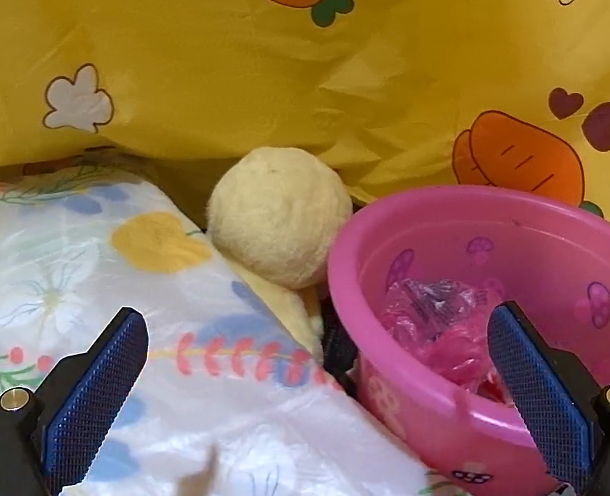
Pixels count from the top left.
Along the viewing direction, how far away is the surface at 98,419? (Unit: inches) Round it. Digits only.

3

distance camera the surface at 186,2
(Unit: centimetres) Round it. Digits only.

36

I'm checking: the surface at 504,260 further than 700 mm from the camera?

no

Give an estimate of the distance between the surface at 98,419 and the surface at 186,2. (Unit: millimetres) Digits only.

395

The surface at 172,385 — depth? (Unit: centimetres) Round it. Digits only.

23

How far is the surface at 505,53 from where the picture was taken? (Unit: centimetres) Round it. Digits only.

37

